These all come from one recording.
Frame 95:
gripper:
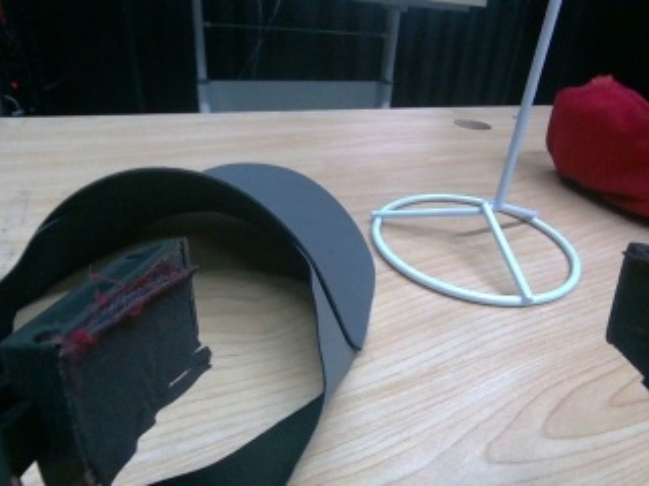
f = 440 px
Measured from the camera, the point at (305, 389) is 18.1 cm away.
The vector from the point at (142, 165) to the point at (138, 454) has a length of 27.3 cm.
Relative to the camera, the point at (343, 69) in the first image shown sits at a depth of 213.2 cm.
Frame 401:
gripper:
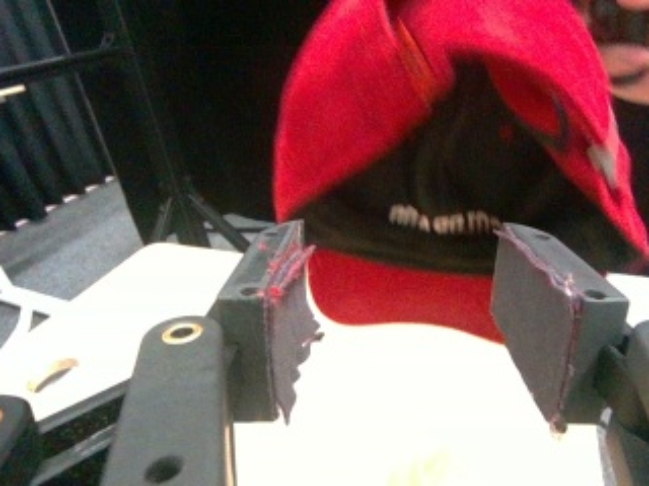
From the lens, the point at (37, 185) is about 224.1 cm away.
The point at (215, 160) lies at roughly 163.1 cm from the camera.
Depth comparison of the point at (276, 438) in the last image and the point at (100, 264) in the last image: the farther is the point at (100, 264) in the last image.
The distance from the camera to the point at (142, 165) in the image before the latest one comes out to 37.5 cm.
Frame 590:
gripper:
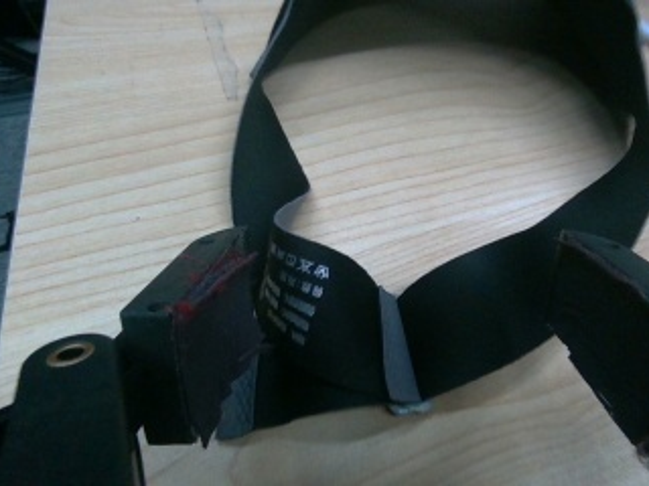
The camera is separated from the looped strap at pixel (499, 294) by 10.4 cm.
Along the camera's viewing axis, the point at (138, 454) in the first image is 15.5 cm out.
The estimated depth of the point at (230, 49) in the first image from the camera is 189.4 cm.
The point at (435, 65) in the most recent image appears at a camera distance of 20.0 cm.
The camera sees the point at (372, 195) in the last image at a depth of 15.5 cm.
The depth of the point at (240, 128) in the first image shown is 47.5 cm.
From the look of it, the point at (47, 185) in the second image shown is 226.3 cm from the camera.
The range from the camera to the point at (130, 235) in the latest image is 14.9 cm.
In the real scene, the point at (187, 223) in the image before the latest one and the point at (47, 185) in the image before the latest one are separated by 107.7 cm, point to point.
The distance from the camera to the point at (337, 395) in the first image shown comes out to 17.8 cm.
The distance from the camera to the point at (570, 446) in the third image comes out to 10.2 cm.
